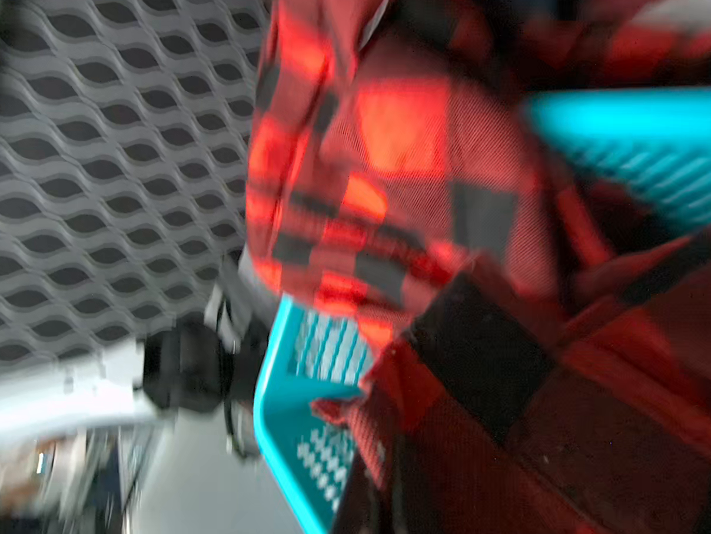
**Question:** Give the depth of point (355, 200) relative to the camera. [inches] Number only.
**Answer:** 11.1

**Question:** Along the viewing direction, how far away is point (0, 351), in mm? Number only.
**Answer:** 652

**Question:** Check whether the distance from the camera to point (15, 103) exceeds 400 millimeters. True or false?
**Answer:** true

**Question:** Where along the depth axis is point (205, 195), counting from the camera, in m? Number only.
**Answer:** 0.712

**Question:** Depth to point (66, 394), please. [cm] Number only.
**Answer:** 42.0

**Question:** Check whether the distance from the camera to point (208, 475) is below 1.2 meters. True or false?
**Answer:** true

